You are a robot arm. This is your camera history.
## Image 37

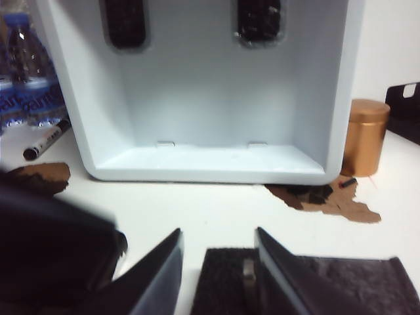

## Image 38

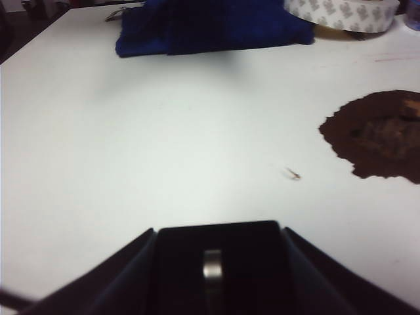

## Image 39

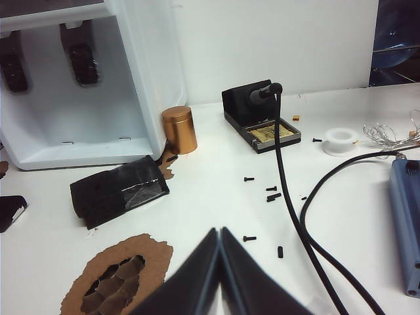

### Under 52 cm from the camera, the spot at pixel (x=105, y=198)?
Yes

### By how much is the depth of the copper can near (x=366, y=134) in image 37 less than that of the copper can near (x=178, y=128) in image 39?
18.1 cm

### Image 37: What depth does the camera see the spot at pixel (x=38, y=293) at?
Roughly 9.2 cm

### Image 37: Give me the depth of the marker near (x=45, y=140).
Roughly 41.3 cm

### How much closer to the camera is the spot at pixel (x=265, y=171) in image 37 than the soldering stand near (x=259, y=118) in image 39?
23.1 cm

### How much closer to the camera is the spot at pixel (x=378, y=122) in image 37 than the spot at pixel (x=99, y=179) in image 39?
11.6 cm

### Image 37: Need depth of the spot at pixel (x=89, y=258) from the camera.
Roughly 9.8 cm

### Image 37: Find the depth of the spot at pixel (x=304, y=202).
Roughly 25.9 cm

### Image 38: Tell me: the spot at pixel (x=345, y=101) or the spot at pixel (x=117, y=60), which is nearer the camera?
The spot at pixel (x=345, y=101)

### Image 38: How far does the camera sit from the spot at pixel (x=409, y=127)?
Roughly 20.4 cm

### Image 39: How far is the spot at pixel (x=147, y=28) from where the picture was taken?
Roughly 42.0 cm

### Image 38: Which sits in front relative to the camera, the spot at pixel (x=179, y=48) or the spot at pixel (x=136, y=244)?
The spot at pixel (x=136, y=244)

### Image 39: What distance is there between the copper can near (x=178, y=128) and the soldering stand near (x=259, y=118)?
Roughly 14.7 cm

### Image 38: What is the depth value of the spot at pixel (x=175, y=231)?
Roughly 12.0 cm

